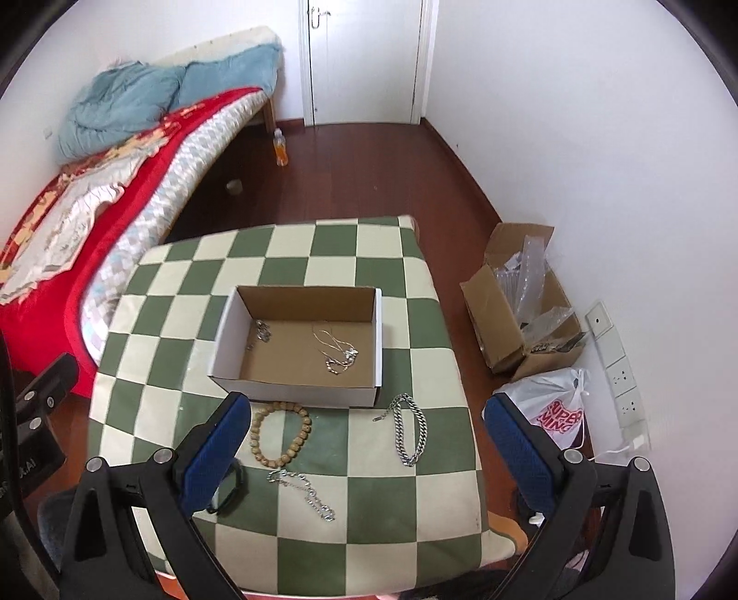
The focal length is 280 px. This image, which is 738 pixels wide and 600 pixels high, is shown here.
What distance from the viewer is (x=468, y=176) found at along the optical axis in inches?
51.65

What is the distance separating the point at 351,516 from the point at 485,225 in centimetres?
125.0

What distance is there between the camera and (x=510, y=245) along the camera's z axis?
76.0 centimetres

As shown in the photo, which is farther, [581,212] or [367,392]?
[581,212]

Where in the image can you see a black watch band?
(228, 492)

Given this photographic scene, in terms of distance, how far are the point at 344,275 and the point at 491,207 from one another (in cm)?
103.9

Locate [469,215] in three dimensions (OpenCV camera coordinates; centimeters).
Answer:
(47.7, -46.0, 121.1)

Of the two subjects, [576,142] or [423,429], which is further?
[576,142]

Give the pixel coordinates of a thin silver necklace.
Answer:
(351, 355)

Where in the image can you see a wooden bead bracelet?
[278, 434]

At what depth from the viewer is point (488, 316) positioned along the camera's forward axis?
73.6 cm

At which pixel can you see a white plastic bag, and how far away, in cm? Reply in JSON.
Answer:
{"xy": [553, 406], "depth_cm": 53.8}

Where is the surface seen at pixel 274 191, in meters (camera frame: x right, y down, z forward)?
(-0.461, -0.608, 1.271)

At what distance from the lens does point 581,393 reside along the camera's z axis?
49.8cm

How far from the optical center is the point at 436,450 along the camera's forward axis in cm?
28.2

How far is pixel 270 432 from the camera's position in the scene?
287 millimetres

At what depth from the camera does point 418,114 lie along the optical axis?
1.81 metres

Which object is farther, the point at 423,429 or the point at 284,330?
the point at 284,330

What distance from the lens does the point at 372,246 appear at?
450 millimetres

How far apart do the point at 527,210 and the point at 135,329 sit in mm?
1172

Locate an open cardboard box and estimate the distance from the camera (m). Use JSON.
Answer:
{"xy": [294, 386], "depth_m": 0.253}

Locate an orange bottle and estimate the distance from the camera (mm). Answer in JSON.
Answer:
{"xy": [280, 148], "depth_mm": 1347}

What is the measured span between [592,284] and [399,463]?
0.71 m
